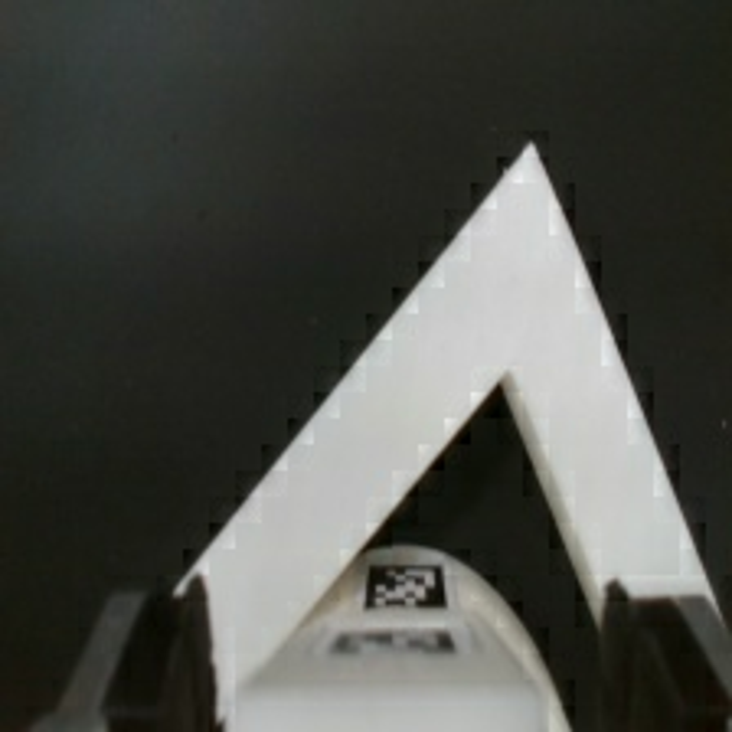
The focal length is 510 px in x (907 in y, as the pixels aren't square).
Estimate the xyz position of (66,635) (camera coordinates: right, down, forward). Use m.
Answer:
(-0.091, 0.047, 0.156)

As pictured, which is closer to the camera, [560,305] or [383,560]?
[560,305]

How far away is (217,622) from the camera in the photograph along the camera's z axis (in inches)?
4.85

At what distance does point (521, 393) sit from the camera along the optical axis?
4.65 inches

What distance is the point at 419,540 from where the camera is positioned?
14.9 centimetres

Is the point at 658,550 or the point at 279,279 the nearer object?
the point at 658,550

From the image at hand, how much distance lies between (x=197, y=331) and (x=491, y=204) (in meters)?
0.086

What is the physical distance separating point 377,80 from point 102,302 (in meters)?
0.088

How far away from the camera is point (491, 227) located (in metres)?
0.117

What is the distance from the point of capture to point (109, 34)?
0.149m

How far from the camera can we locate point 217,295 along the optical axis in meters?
0.150

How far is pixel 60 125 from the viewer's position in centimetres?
15.1

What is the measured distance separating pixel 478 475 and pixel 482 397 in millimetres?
33

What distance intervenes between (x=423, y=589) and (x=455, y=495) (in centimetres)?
2.2

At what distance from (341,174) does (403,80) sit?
0.023 meters

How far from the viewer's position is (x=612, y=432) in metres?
0.116

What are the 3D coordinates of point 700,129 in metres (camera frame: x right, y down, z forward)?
(0.089, -0.035, 0.140)

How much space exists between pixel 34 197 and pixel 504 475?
144mm

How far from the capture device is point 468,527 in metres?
0.148

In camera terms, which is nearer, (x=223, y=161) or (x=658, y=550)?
(x=658, y=550)

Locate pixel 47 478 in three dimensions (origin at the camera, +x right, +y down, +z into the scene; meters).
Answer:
(-0.096, 0.020, 0.154)
